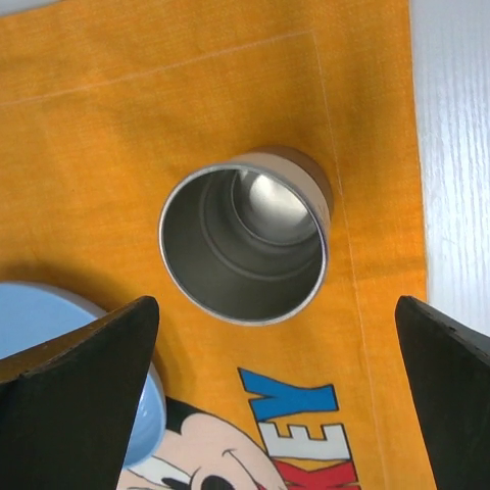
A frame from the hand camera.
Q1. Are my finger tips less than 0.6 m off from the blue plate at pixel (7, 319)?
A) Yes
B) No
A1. A

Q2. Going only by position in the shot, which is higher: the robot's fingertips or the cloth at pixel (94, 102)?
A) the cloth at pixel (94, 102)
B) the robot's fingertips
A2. A

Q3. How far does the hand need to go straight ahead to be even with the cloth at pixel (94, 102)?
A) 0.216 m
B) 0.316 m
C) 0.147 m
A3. C

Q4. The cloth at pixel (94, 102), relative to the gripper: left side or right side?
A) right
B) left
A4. B

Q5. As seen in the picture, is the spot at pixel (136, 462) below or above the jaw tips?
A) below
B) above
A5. A

